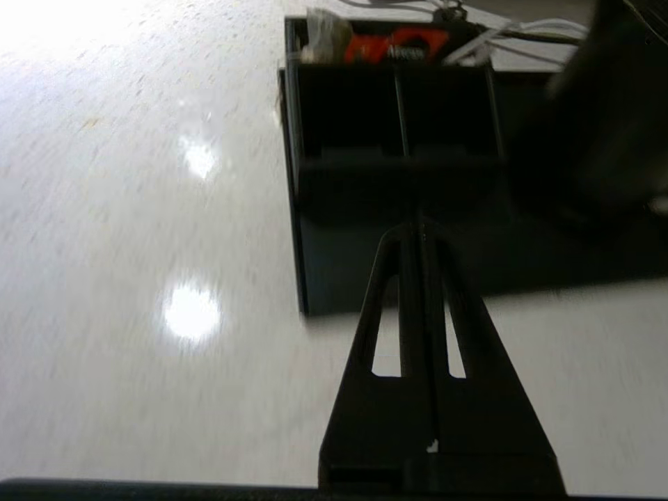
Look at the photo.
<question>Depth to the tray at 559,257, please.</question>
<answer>36.0 centimeters</answer>
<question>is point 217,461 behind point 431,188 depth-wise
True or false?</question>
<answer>false</answer>
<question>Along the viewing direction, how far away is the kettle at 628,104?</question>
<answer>26.1 centimeters</answer>
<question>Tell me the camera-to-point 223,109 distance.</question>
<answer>40.1 centimeters</answer>
